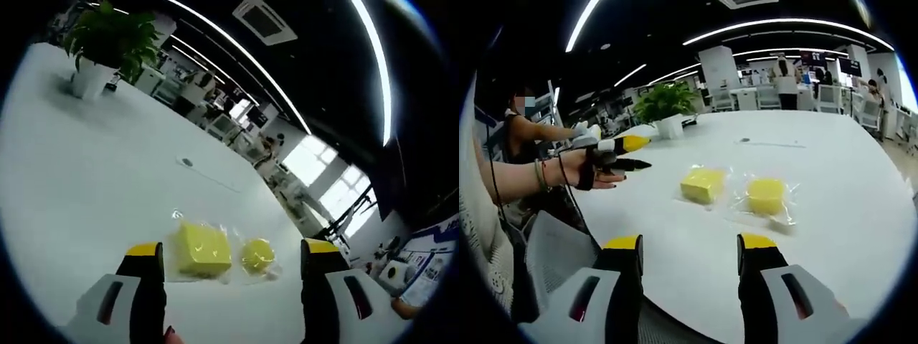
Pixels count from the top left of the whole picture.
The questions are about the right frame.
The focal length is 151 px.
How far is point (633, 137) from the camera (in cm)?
25.4
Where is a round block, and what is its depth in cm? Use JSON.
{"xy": [766, 195], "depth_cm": 25.8}
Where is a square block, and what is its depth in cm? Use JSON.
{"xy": [703, 184], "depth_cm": 34.2}
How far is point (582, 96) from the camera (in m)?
4.110
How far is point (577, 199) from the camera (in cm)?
54.5
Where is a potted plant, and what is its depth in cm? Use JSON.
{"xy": [665, 107], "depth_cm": 73.9}
